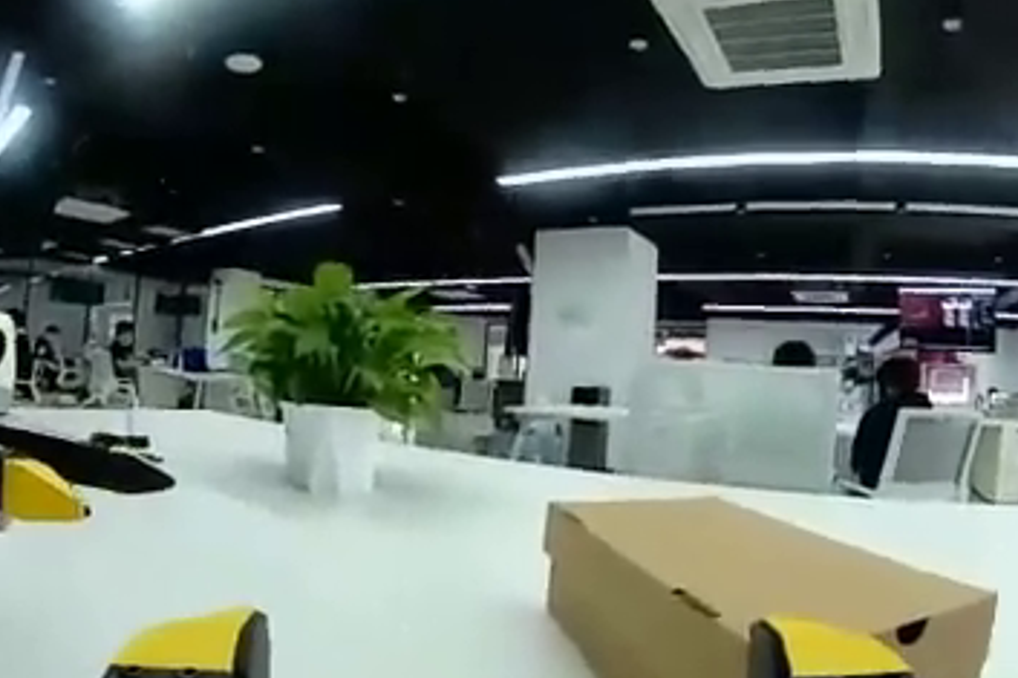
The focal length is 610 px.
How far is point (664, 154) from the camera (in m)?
3.858
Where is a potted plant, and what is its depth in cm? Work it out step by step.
Position in the image: (347, 356)
Endpoints: (284, 413), (439, 318)
Apparent size = √((439 - 284)² + (413 - 318)²) = 182 px
Real size ≈ 26.9 cm
Distance = focal length · real size / apparent size = 610 · 26.9 / 182 = 90.2 cm
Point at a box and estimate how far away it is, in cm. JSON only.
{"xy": [661, 584], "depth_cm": 27.2}
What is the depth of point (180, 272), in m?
5.373
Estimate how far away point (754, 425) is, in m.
1.147
